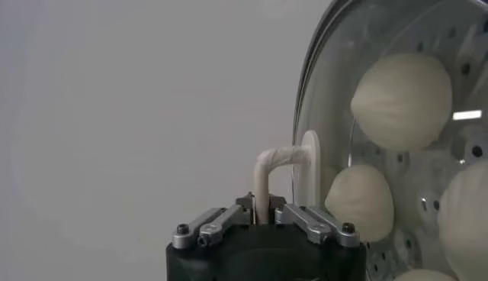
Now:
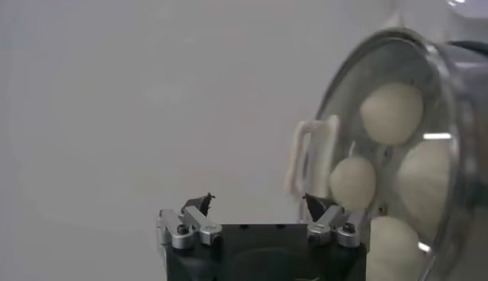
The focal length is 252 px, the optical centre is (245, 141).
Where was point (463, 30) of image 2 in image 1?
out of view
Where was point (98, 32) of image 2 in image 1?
out of view
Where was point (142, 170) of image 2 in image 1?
[98, 234]
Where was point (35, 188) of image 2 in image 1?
out of view
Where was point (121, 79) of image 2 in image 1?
[39, 132]
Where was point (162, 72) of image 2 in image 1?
[87, 109]
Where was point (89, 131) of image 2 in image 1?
[18, 208]
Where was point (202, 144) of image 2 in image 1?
[162, 181]
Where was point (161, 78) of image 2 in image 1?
[88, 116]
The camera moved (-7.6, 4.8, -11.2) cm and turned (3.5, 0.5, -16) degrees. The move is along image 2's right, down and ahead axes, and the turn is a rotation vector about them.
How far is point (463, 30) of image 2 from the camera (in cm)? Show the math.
Same point in image 1: out of view, so can't triangulate
Estimated depth ~ 45.8 cm
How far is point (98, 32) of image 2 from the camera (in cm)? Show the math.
Same point in image 1: out of view, so can't triangulate
Estimated depth ~ 53.9 cm
